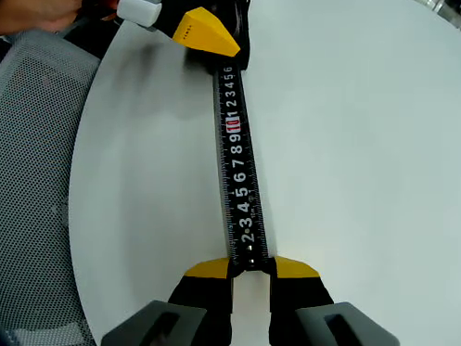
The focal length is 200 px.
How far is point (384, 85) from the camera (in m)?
0.161
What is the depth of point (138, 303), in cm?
11.5
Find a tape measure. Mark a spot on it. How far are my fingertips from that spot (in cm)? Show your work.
Where the fingertips would meet: pixel (258, 250), depth ≈ 12.5 cm
Tape measure: pixel (241, 198), depth ≈ 11.6 cm
Forward = object depth - fingertip depth = 11.6 - 12.5 = -0.9 cm
Right of the fingertips ≈ -1.1 cm
Down from the fingertips ≈ -3.9 cm
Straight-line distance = sqrt(forward^2 + right^2 + down^2) = sqrt((-0.9)^2 + (-1.1)^2 + (-3.9)^2) = 4.2 cm
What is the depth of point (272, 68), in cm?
16.9
